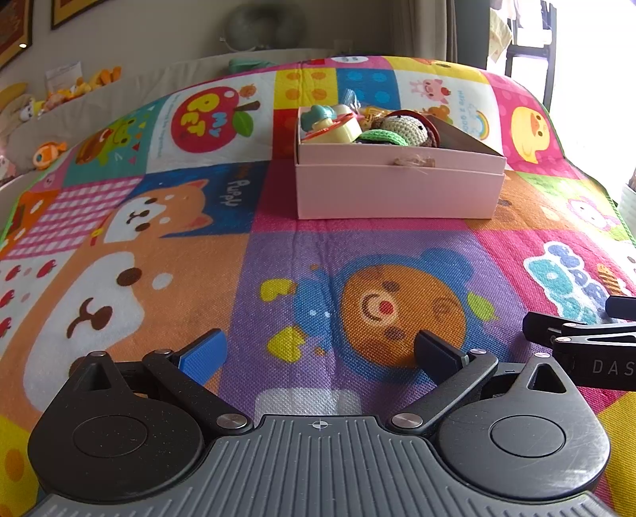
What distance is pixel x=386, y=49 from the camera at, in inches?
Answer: Looks like 36.5 inches.
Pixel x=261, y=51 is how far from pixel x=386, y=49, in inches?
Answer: 19.1 inches or so.
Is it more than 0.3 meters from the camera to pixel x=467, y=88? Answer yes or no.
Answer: yes
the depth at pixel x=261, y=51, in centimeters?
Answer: About 88.3 centimeters.
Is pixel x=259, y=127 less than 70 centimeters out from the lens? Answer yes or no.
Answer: yes
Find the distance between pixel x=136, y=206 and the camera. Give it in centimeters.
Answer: Estimated at 30.6 centimeters.
